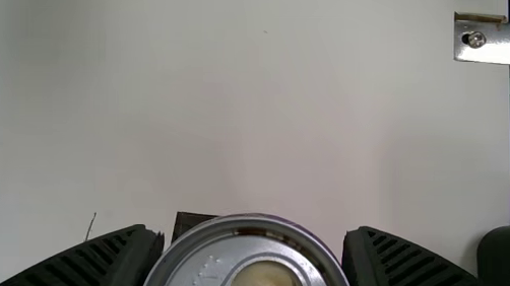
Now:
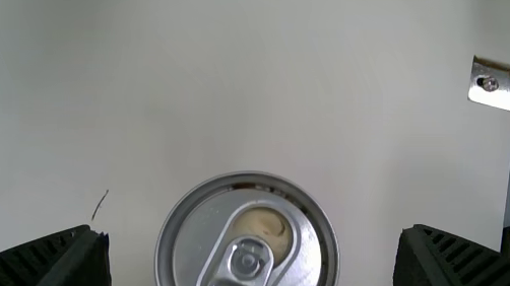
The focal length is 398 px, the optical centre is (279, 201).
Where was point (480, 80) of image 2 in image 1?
[464, 37]
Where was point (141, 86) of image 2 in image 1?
[114, 104]
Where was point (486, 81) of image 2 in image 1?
[471, 37]
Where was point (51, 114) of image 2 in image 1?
[29, 147]
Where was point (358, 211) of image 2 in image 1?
[353, 196]
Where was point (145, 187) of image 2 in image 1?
[133, 205]
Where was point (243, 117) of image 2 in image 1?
[220, 118]
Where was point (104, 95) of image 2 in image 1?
[78, 120]
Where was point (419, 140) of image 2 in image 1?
[407, 111]
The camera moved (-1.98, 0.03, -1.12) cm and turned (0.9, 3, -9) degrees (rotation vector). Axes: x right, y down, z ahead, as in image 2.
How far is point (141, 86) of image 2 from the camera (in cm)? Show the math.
Match in image 1: (114, 104)
Lens distortion: small
Corrected for the turn = (114, 104) rotated by (-0.9, -3, 9) degrees = (107, 82)
Disparity in x = 107 − 141 = -34 px
Pixels from centre = 107 − 279 = -172 px
Depth = (focal length × move right − pixels from centre × move ahead) / disparity = (398 × (-1.98) − (-172) × (-1.12)) / (-34) = (-788.04 − 192.64) / (-34) = -980.68 / (-34) = 28.8 cm
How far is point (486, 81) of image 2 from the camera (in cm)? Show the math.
Match in image 1: (471, 37)
Lens distortion: small
Corrected for the turn = (471, 37) rotated by (-0.9, -3, 9) degrees = (467, 78)
Disparity in x = 467 − 486 = -19 px
Pixels from centre = 467 − 279 = 188 px
Depth = (focal length × move right − pixels from centre × move ahead) / disparity = (398 × (-1.98) − 188 × (-1.12)) / (-19) = (-788.04 − (-210.56)) / (-19) = -577.48 / (-19) = 30.4 cm
